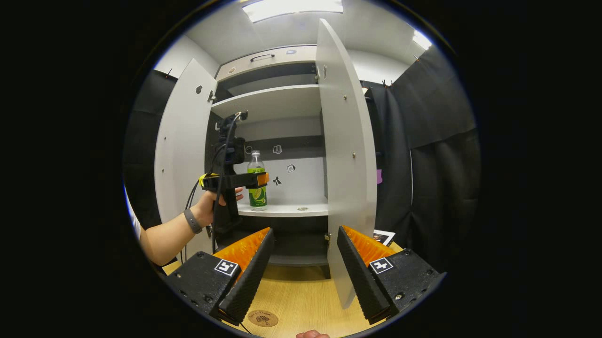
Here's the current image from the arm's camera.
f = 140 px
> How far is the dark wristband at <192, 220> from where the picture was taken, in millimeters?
approx. 232 mm
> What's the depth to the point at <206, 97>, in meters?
approx. 0.400 m
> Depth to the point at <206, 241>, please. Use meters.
approx. 0.455 m
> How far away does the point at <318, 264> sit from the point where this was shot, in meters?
approx. 0.413 m
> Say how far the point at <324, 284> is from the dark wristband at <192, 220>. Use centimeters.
approx. 50.9 cm
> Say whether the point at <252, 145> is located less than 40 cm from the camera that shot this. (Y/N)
N
